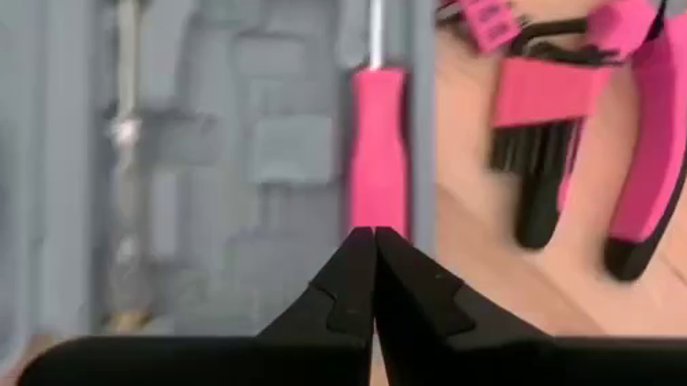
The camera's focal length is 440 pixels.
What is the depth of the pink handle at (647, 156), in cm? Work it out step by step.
True span ≈ 8.9 cm
Opposite edges: (628, 239), (680, 15)
Span in pixels = sqrt((680 - 628)^2 + (239 - 15)^2) = 230 px
Depth = focal length * true span / span in pixels = 440 * 8.9 / 230 = 17.0 cm
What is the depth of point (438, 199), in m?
0.176
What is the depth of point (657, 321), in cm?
18.3
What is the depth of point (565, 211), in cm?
18.1
